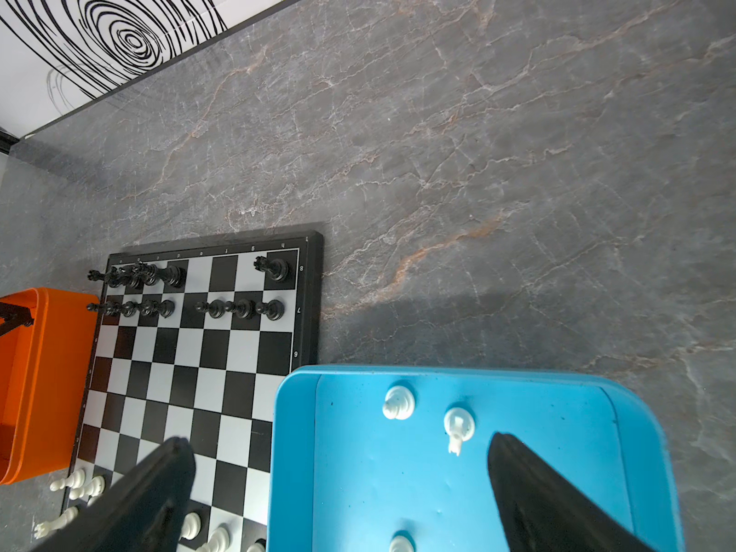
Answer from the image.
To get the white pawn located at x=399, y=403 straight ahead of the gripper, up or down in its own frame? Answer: down
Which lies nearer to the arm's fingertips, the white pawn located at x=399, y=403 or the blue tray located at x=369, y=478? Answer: white pawn
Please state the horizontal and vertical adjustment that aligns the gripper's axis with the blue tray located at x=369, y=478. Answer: 22 mm to the right, then 122 mm down
